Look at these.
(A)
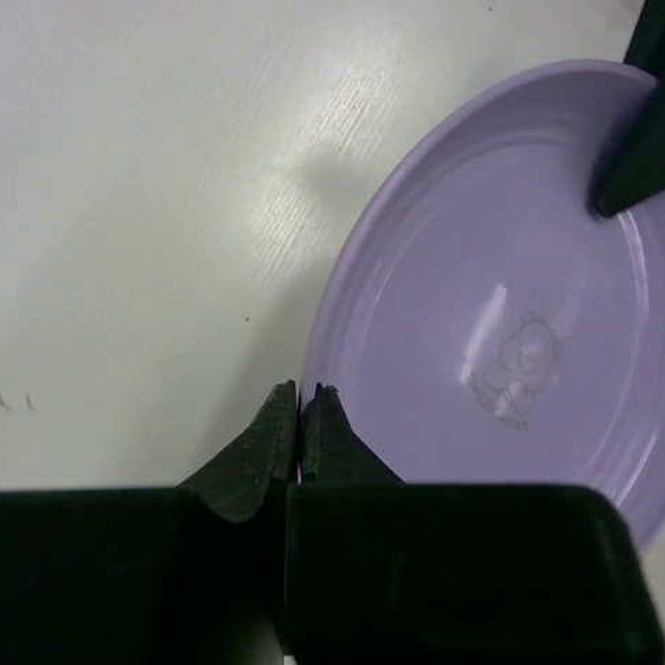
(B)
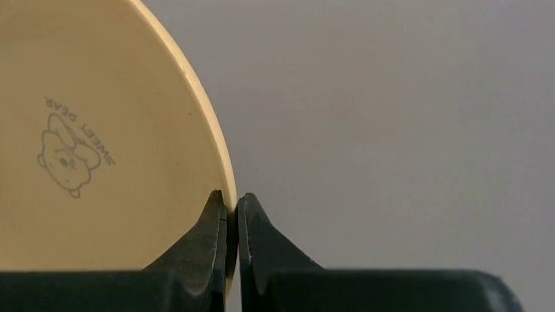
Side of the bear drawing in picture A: right.
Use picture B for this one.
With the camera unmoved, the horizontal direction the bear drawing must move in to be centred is right.
